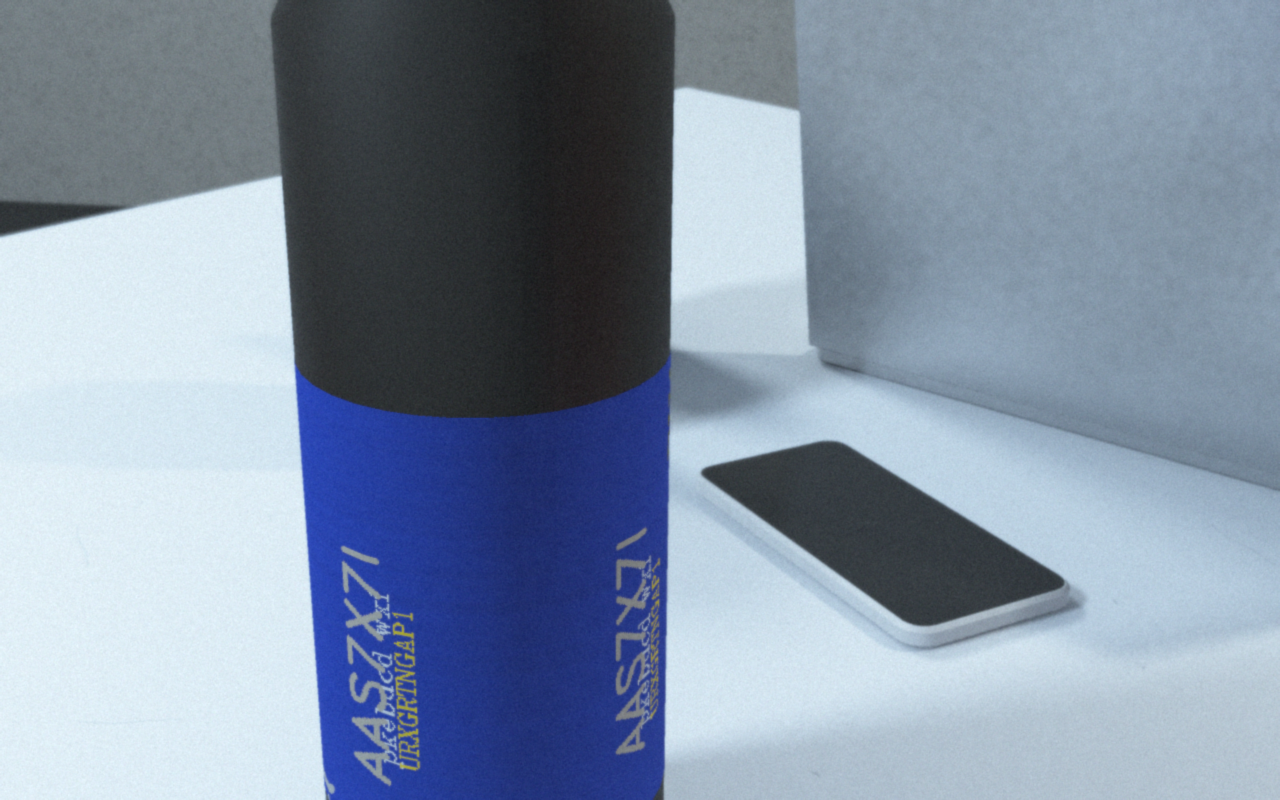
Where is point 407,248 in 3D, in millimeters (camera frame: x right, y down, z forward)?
(-48, -31, 361)

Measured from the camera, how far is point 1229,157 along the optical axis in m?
0.662

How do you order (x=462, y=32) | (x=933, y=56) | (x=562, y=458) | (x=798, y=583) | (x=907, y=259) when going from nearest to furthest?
(x=462, y=32) < (x=562, y=458) < (x=798, y=583) < (x=933, y=56) < (x=907, y=259)

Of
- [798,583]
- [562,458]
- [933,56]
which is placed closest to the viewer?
[562,458]

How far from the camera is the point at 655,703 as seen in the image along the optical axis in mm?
434

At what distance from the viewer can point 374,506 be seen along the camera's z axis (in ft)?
1.274

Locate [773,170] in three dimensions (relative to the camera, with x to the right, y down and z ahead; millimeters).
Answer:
(89, -153, 1173)

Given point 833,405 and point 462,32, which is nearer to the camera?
point 462,32

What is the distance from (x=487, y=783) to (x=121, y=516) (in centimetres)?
32.2

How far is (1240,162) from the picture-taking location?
0.660 meters

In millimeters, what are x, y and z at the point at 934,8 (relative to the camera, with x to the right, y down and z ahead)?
(120, -159, 718)

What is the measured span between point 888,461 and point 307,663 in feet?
0.886

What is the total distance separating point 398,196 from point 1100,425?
18.39 inches

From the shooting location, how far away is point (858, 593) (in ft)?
2.010

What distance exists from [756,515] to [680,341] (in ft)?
0.700

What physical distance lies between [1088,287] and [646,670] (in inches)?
14.58

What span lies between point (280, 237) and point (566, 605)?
2.200 ft

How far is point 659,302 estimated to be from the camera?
0.394m

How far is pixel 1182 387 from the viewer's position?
717mm

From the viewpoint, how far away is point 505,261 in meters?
0.362

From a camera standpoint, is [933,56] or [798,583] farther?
[933,56]

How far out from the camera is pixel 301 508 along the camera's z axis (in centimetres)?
68.9

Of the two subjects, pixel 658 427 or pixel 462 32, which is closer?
pixel 462 32
